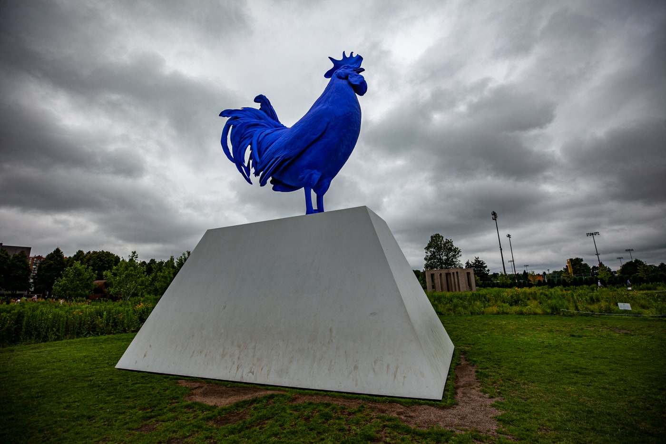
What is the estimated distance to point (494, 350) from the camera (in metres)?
6.66

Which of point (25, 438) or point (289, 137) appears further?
point (289, 137)

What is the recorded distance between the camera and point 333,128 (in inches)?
207

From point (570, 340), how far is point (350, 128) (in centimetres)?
786

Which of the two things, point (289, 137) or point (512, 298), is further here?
point (512, 298)

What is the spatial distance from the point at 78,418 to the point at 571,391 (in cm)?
650

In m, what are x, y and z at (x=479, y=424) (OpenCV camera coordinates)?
(1.62, 2.23, 3.16)

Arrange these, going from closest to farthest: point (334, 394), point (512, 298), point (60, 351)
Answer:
1. point (334, 394)
2. point (60, 351)
3. point (512, 298)

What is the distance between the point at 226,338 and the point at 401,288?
10.3 ft

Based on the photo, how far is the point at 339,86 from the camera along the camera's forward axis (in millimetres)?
5453

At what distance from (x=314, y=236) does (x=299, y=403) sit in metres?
2.53

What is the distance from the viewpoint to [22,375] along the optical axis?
5383 mm

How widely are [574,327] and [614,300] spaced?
259 inches

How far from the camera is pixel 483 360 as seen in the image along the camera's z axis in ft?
19.6

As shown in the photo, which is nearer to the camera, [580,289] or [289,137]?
[289,137]

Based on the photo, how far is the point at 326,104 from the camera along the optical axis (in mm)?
5348

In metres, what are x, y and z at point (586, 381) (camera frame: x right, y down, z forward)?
(3.86, 2.44, 4.36)

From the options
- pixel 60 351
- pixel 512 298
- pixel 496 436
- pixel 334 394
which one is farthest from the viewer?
pixel 512 298

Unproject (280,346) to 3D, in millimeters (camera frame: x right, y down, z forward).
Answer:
(-826, 1975, 4535)

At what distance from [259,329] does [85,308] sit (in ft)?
40.7

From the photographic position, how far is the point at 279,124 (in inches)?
263

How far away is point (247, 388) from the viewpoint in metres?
4.43

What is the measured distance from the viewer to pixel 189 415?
11.7 ft
